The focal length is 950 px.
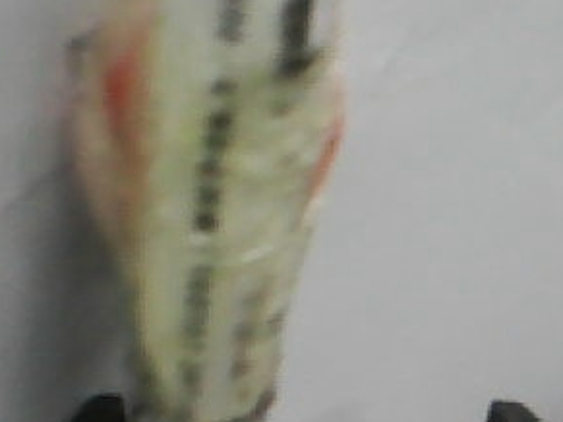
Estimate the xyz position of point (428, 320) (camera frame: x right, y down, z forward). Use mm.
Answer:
(22, 17, 145)

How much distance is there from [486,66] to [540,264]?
0.040m

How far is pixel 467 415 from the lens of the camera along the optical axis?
16.1 centimetres

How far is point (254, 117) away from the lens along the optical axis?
0.266ft

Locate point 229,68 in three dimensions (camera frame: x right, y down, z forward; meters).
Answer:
(-0.004, -0.012, 0.079)

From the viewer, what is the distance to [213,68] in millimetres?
80

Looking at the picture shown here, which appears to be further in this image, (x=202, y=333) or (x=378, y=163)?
(x=378, y=163)

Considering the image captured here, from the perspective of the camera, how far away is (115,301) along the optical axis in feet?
0.383

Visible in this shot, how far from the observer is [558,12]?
0.418ft

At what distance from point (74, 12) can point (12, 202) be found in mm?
22

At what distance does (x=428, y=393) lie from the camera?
0.154m

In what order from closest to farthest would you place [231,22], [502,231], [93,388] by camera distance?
[231,22] < [93,388] < [502,231]

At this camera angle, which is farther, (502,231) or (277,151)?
(502,231)

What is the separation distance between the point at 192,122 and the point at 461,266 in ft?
0.235

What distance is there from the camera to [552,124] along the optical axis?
0.137 metres

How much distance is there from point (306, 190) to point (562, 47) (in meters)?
0.060

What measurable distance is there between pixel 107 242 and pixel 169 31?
0.122ft

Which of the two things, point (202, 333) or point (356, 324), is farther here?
point (356, 324)

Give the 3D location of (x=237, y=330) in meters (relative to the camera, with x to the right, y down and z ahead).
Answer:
(-0.004, 0.011, 0.090)

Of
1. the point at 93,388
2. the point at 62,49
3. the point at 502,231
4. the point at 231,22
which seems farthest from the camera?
the point at 502,231

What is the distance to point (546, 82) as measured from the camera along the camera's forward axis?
5.22 inches

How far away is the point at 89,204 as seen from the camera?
10.8cm
